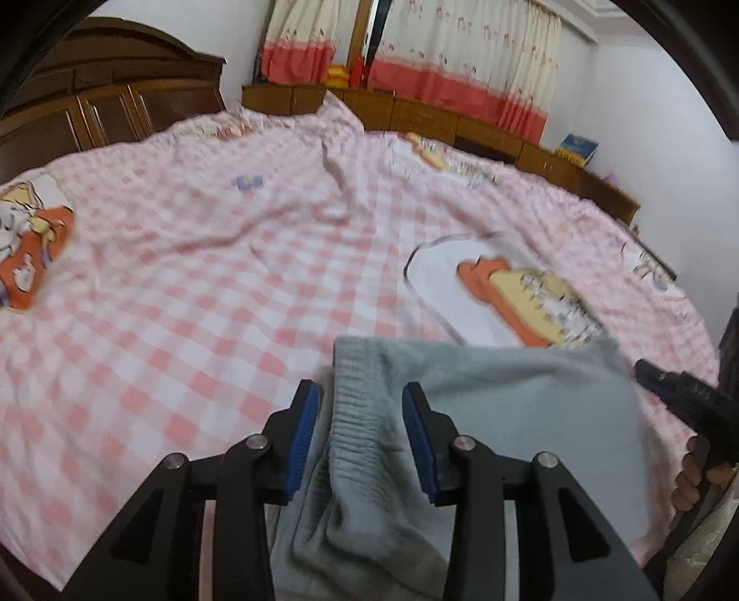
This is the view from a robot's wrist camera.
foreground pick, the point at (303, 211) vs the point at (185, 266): the point at (185, 266)
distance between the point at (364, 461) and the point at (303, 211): 30.9 cm
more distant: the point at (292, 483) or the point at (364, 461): the point at (364, 461)
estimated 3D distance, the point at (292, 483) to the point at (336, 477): 4.1 cm
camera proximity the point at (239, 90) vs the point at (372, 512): the point at (372, 512)
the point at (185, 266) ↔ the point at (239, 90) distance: 221.8 cm
